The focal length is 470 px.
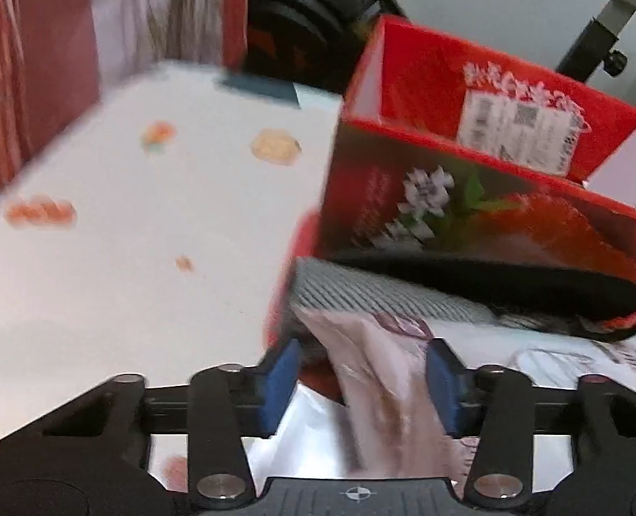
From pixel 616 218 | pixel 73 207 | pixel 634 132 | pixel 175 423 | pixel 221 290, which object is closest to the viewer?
pixel 175 423

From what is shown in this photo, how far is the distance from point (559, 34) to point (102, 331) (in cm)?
113.6

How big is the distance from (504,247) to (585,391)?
0.211m

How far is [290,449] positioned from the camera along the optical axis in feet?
0.802

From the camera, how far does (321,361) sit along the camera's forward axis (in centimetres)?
27.8

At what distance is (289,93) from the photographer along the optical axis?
0.522m

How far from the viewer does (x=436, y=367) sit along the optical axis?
4.72 inches

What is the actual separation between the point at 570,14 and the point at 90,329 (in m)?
1.148

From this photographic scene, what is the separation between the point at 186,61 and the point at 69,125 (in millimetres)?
242

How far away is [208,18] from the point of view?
59.0cm

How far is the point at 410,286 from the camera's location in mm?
265

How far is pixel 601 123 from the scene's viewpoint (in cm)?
41.0

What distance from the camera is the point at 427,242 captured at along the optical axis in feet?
0.960

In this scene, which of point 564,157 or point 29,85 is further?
point 564,157

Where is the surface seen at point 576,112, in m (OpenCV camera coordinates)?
(0.262, -0.148, 0.410)

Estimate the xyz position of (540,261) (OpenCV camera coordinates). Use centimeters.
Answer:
(14.4, 0.3, 28.1)

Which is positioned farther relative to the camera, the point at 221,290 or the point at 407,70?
the point at 407,70

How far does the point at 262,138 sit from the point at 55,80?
0.211 meters

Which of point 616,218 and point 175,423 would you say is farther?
point 616,218

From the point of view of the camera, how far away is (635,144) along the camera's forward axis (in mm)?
398

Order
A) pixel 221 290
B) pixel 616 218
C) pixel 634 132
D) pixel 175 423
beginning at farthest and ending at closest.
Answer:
1. pixel 634 132
2. pixel 221 290
3. pixel 616 218
4. pixel 175 423

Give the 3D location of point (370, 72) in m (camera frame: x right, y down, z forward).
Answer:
(0.040, -0.144, 0.345)

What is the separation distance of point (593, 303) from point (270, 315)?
211mm
